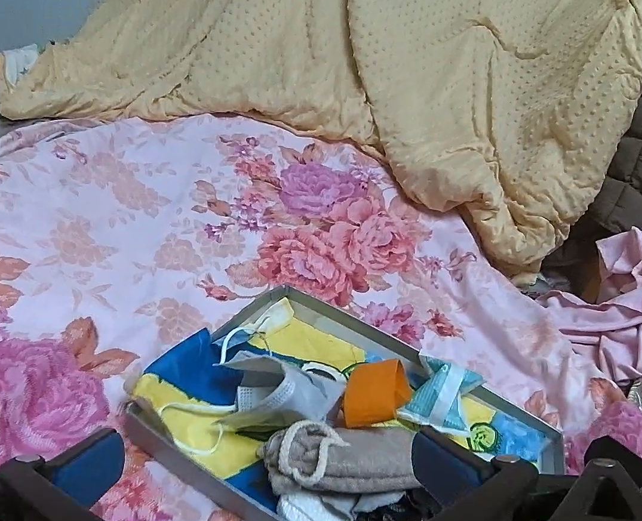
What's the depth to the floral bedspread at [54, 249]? roughly 37.9 cm
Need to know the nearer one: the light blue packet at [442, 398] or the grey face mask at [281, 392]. the grey face mask
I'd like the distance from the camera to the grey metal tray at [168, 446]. roughly 26.4 cm
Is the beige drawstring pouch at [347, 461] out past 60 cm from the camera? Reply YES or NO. NO
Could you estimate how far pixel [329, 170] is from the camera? roughly 70.2 cm
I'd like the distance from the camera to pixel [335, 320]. roughly 47.7 cm
